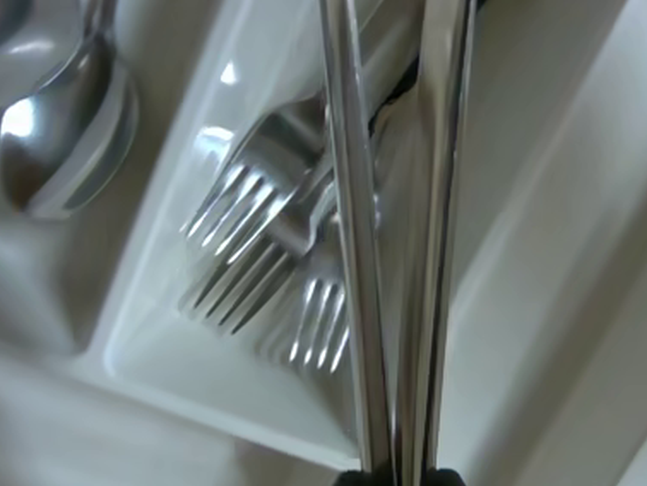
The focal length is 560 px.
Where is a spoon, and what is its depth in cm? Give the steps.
Position in the image: (65, 127)
Edge pixels: (6, 189), (132, 84)
Size in pixels = √((132 - 6)² + (189 - 84)²) = 164 px
Real size ≈ 5.5 cm
Distance = focal length · real size / size in pixels = 560 · 5.5 / 164 = 18.8 cm
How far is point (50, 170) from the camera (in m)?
0.183
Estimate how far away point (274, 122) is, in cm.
20.6
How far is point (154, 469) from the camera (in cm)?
24.6
